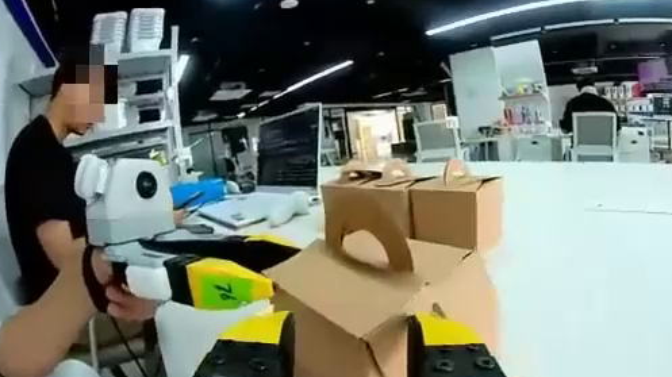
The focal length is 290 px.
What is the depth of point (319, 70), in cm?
515.0
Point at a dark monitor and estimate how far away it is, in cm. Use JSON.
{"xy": [287, 164], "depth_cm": 85.3}
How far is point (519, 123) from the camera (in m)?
3.337
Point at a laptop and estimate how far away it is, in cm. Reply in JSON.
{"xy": [290, 137], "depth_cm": 84.8}
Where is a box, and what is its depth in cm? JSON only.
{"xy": [456, 204], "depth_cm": 32.3}
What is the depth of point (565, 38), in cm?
369.0
